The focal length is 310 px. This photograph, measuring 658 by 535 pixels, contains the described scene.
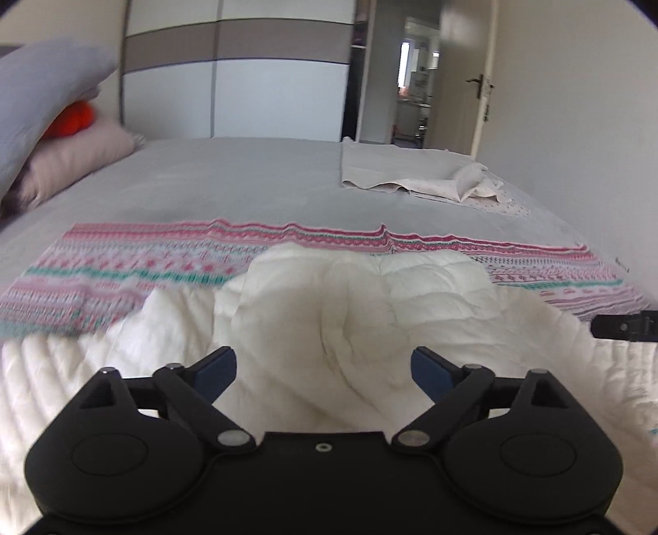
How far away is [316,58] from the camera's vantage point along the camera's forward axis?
5.157ft

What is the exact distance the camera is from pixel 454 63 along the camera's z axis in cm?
181.4

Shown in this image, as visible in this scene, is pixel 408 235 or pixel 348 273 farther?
pixel 408 235

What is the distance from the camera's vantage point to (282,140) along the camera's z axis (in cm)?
115.6

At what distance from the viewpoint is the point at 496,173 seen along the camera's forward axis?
1.652 metres

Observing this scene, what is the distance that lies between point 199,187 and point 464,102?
2046 millimetres

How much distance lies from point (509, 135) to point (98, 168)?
210.9cm

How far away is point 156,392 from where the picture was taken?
0.082 meters

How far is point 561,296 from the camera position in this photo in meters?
0.389

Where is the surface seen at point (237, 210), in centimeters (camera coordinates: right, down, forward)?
(-15.3, -12.1, 52.3)

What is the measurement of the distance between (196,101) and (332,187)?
1.648m

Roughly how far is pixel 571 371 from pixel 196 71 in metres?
2.246

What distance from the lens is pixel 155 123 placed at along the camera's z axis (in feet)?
5.609

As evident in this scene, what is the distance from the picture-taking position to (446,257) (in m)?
0.336

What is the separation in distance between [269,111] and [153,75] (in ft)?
2.989

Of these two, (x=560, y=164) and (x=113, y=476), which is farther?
(x=560, y=164)

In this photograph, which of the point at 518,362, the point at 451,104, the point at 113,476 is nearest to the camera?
the point at 113,476

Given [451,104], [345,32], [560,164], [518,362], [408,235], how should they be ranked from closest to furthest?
[518,362], [408,235], [560,164], [345,32], [451,104]

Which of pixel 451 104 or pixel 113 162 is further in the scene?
pixel 451 104

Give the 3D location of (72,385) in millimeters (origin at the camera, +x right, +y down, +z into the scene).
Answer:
(-195, 84, 166)

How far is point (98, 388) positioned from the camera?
7.2 cm

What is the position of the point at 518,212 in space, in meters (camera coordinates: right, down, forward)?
(0.555, -0.187, 0.721)

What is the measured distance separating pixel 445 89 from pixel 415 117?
7.146 feet
